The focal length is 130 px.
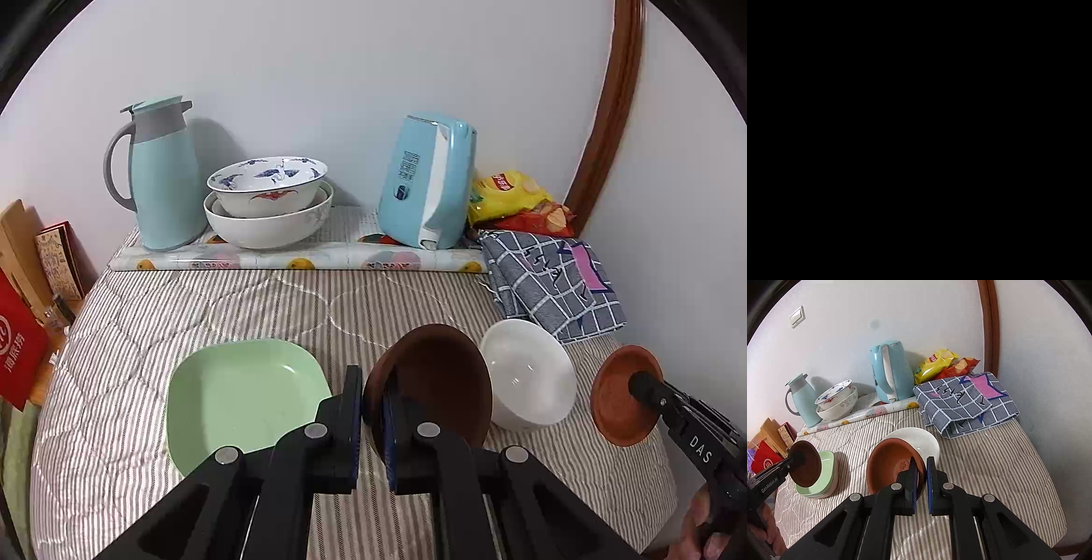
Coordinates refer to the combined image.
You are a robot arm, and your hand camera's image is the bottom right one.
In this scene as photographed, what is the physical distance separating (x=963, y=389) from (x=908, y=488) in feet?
1.136

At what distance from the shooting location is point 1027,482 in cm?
20.1

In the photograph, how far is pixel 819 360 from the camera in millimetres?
413

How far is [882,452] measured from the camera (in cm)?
12.7

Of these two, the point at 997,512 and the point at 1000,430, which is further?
the point at 1000,430

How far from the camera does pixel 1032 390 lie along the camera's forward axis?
325 mm

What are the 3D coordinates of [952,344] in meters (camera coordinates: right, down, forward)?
(0.127, -0.349, 0.479)

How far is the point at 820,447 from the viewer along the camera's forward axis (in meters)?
0.368

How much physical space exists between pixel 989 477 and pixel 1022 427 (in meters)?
0.349

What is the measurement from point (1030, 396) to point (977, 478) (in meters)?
0.363

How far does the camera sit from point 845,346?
411 millimetres

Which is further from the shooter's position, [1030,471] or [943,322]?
[943,322]

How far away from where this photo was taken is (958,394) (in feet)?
1.185

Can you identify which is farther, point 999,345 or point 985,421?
point 999,345

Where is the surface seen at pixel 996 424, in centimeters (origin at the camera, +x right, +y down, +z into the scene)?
(20.4, -0.6, 32.6)

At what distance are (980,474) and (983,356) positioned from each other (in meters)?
0.544

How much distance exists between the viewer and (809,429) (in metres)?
0.427
